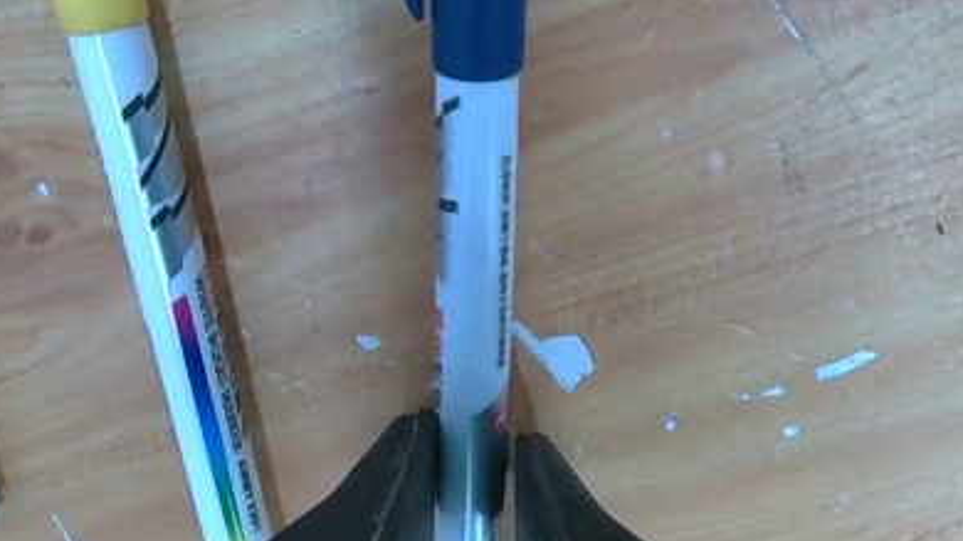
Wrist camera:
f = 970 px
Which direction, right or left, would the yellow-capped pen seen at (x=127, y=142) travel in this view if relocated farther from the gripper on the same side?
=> Left
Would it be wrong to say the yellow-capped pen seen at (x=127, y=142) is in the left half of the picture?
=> No
